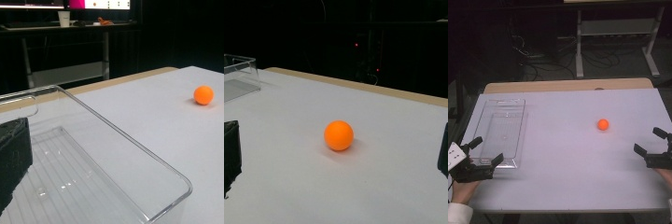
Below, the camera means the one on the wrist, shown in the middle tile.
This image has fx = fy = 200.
- How far does the camera sit from the ball located at <338, 135>?
- 26.2 centimeters
- From where the camera sits, does the surface at <245, 213> lie nearer than the surface at <356, 37>? (yes/no)
- yes
- Please determine whether the surface at <368, 183> is closer to the camera than the surface at <279, 95>. (yes/no)
- yes
- Does the surface at <294, 192> appear deeper in the image than the surface at <305, 139>? (yes/no)
- no
- How far is the surface at <380, 194> from me, looking through this camera?
- 21.8 centimeters
- what is distance between the ball located at <338, 135> and the surface at <305, 139>
- 7.0 centimeters
